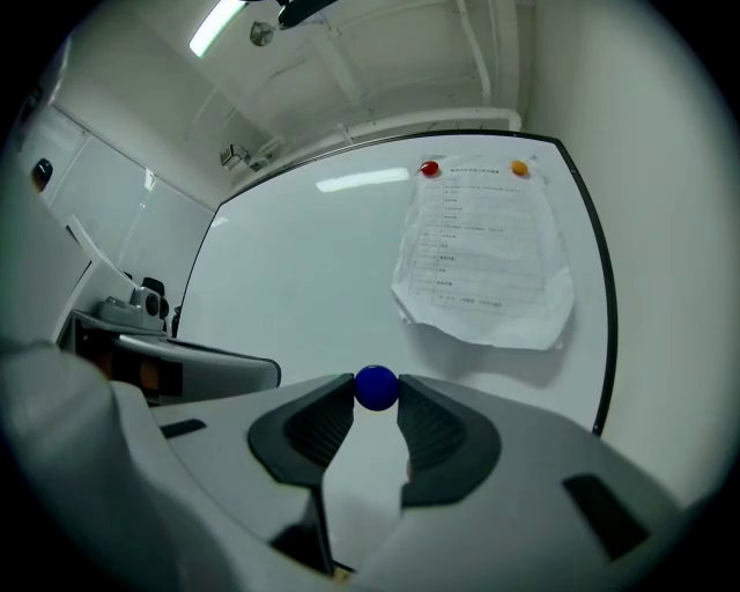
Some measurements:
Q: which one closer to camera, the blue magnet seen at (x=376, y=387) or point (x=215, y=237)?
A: blue magnet seen at (x=376, y=387)
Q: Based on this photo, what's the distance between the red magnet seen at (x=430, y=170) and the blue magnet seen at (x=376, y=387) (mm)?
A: 303
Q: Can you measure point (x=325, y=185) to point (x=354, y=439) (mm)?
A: 438
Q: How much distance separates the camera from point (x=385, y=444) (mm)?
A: 169
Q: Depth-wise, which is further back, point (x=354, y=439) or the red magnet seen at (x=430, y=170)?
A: red magnet seen at (x=430, y=170)
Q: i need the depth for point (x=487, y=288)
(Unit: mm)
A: 171
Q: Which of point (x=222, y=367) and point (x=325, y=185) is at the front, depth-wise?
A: point (x=222, y=367)
